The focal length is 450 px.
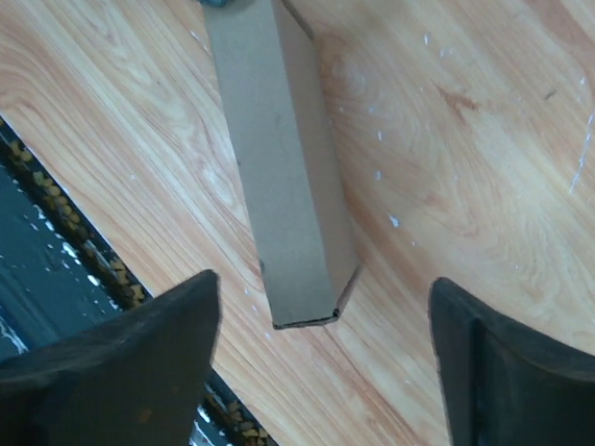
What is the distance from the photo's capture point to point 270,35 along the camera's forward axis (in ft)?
0.515

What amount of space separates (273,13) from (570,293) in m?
0.202

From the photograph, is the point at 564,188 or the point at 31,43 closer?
the point at 564,188

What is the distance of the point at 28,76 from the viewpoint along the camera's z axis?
27.2 cm

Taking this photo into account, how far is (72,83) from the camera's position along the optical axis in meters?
0.268

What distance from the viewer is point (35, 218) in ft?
0.924

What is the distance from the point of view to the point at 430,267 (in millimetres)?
238

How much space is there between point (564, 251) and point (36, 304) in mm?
308

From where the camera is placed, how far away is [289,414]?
10.35 inches

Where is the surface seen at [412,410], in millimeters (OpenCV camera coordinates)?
(66, 107, 248)

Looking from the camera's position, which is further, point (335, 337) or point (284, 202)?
point (335, 337)

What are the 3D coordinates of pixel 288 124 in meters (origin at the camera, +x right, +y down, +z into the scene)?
(-0.003, -0.035, 0.160)

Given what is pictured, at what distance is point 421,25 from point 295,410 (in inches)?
8.86

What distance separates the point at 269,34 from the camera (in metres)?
0.157

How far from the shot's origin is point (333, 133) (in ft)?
0.792

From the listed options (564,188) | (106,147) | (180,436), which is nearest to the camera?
(180,436)

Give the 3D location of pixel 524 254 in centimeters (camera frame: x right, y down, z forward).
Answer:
(12.2, 1.7, 22.8)

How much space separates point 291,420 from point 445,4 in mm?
246

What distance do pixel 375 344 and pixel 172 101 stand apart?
0.177m

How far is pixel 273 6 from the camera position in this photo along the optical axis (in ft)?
0.516

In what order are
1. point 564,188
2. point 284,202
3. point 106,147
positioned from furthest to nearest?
point 106,147 → point 564,188 → point 284,202

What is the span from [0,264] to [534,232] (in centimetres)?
31.2

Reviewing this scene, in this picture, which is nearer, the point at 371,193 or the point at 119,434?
the point at 119,434
